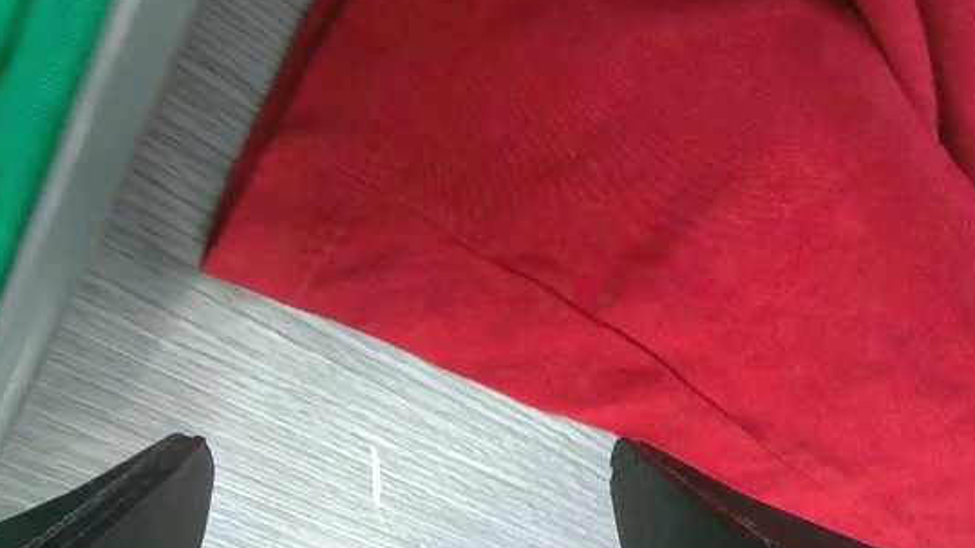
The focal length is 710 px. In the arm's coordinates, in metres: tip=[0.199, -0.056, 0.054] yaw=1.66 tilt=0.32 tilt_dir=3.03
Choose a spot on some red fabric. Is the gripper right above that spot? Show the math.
Red fabric: at (662, 183)
Spot straight below the gripper: (399, 346)
Error right in the image ≈ 0.062 m
Error up in the image ≈ 0.044 m
Image right, in the arm's axes = (cos(yaw), sin(yaw)) = (cos(1.66), sin(1.66)) = (-0.089, 0.996)
Image up, in the arm's axes = (-sin(yaw), cos(yaw)) = (-0.996, -0.089)
Move = error right · image right + error up · image up = 0.062 · (-0.089, 0.996) + 0.044 · (-0.996, -0.089) = (-0.049, 0.058) m
New position = tip + move = (0.199, -0.056) + (-0.049, 0.058) = (0.150, 0.002) m
Distance to move = √((-0.049)² + 0.058²) = 0.076 m
Lined up (within 0.02 m)? 0.076 ≥ 0.02, so no
